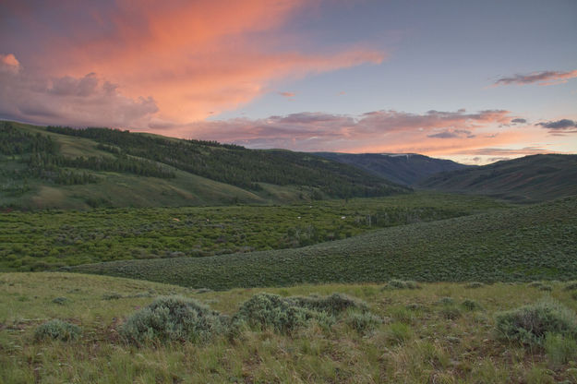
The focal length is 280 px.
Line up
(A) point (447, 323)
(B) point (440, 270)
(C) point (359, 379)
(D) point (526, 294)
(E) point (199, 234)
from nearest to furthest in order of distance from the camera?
1. (C) point (359, 379)
2. (A) point (447, 323)
3. (D) point (526, 294)
4. (B) point (440, 270)
5. (E) point (199, 234)

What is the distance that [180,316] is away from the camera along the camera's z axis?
7.69 meters

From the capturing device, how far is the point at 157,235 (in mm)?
60656

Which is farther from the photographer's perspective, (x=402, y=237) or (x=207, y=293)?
(x=402, y=237)

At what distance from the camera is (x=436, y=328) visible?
281 inches

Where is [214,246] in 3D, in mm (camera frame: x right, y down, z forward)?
(-14009, 10419, 52250)

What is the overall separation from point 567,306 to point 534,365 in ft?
20.8

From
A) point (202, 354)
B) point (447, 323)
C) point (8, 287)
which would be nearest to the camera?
point (202, 354)

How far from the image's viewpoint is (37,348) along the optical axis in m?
6.27

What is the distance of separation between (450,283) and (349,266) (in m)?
10.9

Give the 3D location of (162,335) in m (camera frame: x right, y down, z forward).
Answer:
(-3.23, 3.66, 7.03)

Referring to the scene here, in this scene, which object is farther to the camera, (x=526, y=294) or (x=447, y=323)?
(x=526, y=294)

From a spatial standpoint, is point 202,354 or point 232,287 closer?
point 202,354

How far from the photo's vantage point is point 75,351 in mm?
6227

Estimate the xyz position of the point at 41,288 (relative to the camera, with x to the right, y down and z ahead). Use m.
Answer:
(-15.56, 6.07, 17.33)

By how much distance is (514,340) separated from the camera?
5.80 meters

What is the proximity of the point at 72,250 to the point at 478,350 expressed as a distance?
188 feet

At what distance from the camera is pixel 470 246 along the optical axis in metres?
26.3

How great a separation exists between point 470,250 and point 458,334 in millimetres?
22785

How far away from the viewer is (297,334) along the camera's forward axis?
6848 mm

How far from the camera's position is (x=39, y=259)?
128 ft

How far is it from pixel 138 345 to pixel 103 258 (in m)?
43.7

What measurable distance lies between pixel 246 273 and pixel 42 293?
49.3 feet
